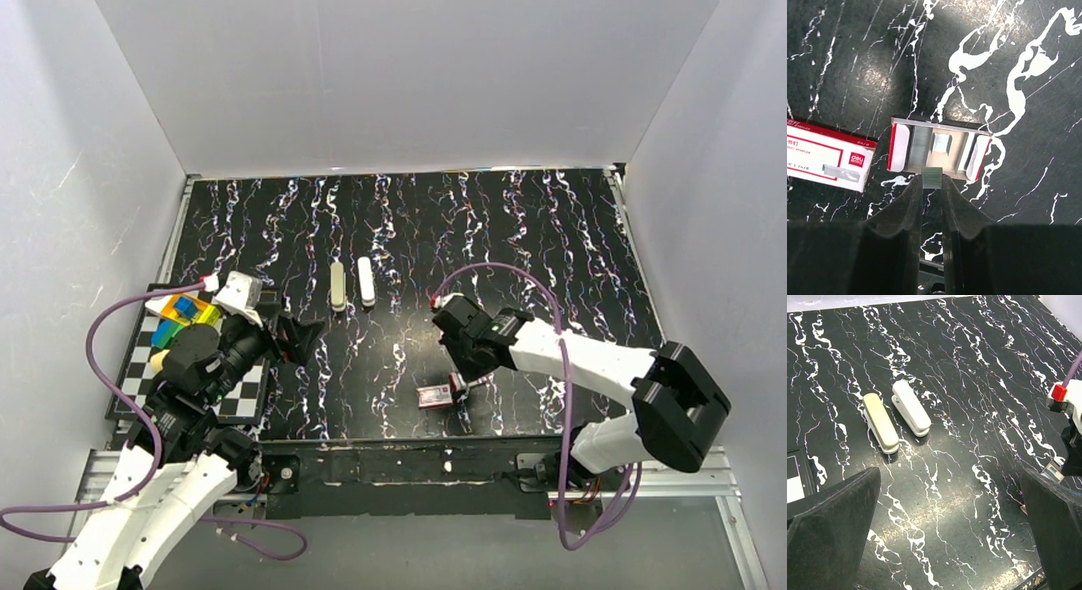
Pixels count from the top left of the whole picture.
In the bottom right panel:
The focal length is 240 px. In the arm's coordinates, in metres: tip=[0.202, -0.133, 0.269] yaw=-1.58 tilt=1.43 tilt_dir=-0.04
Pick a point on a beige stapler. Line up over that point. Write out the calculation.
Beige stapler: at (880, 423)
Where the gripper would land: (910, 542)
Offset right in the image ≈ -0.071 m
Offset up in the image ≈ 0.176 m
Image right, in the arm's axes = (cos(yaw), sin(yaw)) = (cos(-1.58), sin(-1.58)) = (-0.009, -1.000)
Image up, in the arm's axes = (-sin(yaw), cos(yaw)) = (1.000, -0.009)
Move = offset right × image right + offset up × image up = -0.071 × (-0.009, -1.000) + 0.176 × (1.000, -0.009) = (0.177, 0.069) m
Goal = tip + move = (0.202, -0.133) + (0.177, 0.069) = (0.379, -0.064) m
Length of the move = √(0.177² + 0.069²) = 0.190 m
Lined up before moving (within 0.02 m)? 0.190 ≥ 0.02, so no
